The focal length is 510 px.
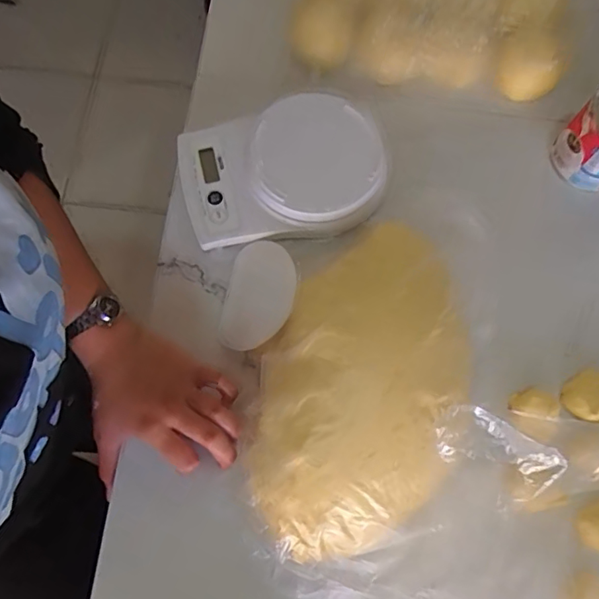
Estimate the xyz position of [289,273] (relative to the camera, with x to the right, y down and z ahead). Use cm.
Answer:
(-0.9, -2.3, 46.0)

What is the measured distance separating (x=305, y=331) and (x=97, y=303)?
6.70 inches

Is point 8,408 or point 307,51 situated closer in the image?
point 8,408

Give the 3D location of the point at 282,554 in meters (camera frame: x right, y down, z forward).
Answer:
(-0.013, 0.191, 0.385)

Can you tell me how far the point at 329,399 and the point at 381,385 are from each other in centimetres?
4.1

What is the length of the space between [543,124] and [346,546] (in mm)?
441

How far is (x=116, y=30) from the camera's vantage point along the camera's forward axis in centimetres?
162.7

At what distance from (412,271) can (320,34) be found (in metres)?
0.263

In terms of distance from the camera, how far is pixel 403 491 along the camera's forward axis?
388mm

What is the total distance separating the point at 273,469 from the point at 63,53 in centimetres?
174.4

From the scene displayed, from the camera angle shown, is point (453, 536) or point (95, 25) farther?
point (95, 25)

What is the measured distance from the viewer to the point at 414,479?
39.0 cm

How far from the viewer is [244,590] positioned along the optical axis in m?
0.444

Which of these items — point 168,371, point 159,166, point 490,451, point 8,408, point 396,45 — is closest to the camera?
point 8,408

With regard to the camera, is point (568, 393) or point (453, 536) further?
point (568, 393)

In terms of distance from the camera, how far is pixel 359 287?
41.2 centimetres

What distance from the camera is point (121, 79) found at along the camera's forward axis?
160.4cm

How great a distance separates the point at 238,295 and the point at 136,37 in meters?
1.460

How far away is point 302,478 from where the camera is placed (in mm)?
380

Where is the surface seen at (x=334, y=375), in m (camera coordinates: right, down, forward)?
(0.027, 0.059, 0.395)

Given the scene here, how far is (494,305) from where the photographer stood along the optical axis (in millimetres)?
466

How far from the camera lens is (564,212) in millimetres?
503

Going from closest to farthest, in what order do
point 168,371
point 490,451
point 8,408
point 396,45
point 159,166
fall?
point 8,408
point 490,451
point 168,371
point 396,45
point 159,166
